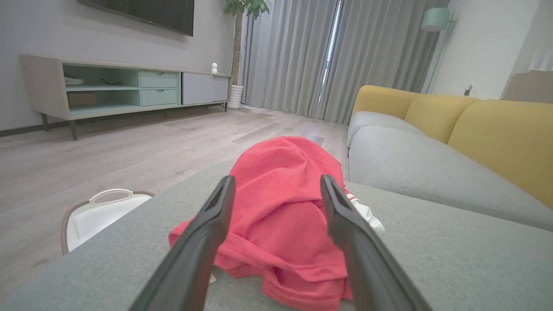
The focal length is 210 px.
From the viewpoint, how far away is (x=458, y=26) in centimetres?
235.3

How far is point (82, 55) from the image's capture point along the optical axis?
1.52m

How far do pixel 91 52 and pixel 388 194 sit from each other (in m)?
2.24

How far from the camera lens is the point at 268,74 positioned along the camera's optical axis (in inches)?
146.44

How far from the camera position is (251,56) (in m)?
3.71

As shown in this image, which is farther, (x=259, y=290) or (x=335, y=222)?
(x=259, y=290)

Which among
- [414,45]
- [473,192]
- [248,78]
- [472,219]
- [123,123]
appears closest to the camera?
[472,219]

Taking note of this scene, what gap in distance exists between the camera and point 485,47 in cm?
174.1

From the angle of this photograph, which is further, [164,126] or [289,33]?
[289,33]

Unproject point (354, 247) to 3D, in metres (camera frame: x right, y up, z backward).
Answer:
(0.025, -0.027, -0.069)

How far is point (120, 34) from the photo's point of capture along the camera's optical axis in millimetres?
1744

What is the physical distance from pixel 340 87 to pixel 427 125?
1.90 m

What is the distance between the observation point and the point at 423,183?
24.34 inches

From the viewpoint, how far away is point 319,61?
134.85 inches

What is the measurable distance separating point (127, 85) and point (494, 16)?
3.17m

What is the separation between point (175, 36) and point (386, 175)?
2.61m

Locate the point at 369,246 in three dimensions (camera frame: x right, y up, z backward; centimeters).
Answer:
(2.9, -2.6, -6.6)

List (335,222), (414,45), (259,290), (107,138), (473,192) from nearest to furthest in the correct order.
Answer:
(335,222) → (259,290) → (473,192) → (107,138) → (414,45)

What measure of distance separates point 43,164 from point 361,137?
5.858ft

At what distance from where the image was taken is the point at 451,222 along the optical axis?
0.36m

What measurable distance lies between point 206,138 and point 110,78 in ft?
2.85

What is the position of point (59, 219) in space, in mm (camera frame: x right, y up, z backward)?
(-796, -202, -734)

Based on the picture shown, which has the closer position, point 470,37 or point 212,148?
point 212,148
